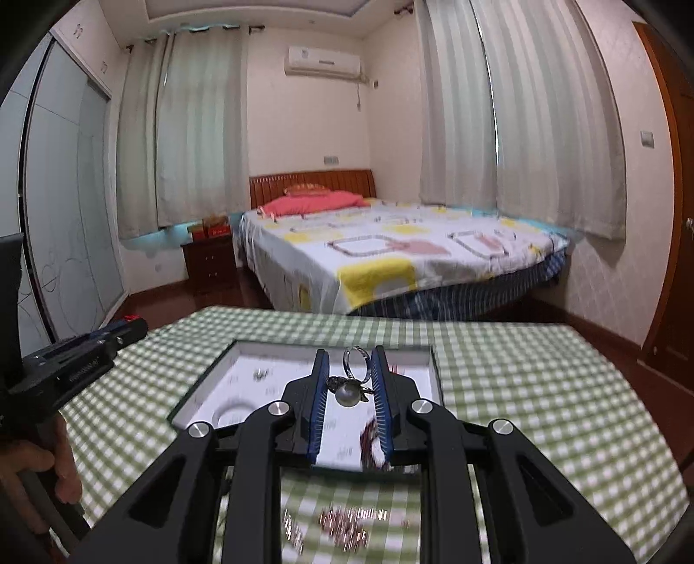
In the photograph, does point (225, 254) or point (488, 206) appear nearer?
point (488, 206)

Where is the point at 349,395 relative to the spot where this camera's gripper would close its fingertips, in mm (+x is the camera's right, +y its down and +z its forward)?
(-2, 10, -15)

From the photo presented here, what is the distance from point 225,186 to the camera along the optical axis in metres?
2.128

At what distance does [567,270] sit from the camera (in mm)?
1212

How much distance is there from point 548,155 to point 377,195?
2030 mm

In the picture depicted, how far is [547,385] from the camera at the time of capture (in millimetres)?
304

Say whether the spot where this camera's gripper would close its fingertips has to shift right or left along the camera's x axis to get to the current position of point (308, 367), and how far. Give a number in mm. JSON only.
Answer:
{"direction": "left", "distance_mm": 68}

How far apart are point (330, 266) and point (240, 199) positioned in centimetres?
198.0

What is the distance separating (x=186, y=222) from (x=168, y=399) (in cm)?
222.7

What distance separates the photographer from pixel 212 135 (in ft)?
6.240

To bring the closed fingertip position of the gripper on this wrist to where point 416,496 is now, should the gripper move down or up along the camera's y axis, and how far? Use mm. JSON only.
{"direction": "down", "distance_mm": 164}

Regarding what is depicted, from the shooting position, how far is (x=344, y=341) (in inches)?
19.79

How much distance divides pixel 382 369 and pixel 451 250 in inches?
33.06

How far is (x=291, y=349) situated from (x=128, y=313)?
227.7 cm

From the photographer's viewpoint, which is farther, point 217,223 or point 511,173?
point 217,223

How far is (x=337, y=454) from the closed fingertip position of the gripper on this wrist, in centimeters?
19.2

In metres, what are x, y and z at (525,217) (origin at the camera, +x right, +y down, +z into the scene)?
(1.092, -0.466, 1.361)

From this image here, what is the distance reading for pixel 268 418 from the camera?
67 millimetres

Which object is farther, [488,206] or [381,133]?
[381,133]

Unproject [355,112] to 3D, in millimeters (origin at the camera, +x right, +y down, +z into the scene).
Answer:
(51, -2055, 2552)

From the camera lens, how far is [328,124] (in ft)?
8.130

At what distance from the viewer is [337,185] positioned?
8.812ft

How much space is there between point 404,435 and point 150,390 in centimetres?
46.3

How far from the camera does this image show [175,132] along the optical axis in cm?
169.3

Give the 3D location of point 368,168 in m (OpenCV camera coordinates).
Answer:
(0.213, -1.420, 2.856)

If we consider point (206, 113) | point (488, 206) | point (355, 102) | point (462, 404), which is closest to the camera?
point (462, 404)

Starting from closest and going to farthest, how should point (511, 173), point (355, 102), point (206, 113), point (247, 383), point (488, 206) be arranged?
1. point (247, 383)
2. point (511, 173)
3. point (488, 206)
4. point (206, 113)
5. point (355, 102)
